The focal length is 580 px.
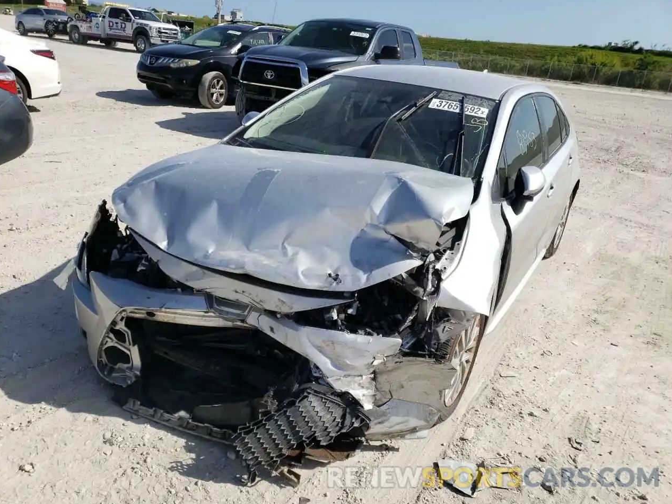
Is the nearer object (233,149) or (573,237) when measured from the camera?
(233,149)

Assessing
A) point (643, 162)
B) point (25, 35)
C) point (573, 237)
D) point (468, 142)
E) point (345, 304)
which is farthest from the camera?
point (25, 35)

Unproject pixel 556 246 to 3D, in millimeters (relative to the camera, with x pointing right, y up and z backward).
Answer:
(2279, 61, -6014)

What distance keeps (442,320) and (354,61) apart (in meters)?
7.93

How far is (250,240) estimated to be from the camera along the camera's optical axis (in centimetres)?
273

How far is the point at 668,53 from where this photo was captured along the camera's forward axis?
216 ft

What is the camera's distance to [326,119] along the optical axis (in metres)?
4.11

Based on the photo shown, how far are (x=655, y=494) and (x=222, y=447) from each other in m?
2.21

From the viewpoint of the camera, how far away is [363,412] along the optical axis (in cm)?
274

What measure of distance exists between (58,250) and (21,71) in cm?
580

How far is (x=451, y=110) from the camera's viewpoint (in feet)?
12.8

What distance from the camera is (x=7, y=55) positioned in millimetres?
9060

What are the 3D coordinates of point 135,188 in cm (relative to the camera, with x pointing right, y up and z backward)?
(-109, 34, -316)

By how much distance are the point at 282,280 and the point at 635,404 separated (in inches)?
101

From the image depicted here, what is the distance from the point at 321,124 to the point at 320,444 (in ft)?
7.32

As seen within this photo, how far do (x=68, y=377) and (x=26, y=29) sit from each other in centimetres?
3422

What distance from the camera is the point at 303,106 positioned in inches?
170

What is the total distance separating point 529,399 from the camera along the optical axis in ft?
11.9

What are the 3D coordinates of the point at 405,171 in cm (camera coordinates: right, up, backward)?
(39, 45, -327)

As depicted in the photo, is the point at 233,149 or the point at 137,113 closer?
the point at 233,149

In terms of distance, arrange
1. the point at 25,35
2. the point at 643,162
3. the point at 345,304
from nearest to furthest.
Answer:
the point at 345,304
the point at 643,162
the point at 25,35

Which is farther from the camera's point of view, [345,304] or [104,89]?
[104,89]

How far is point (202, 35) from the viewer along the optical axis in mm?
13126
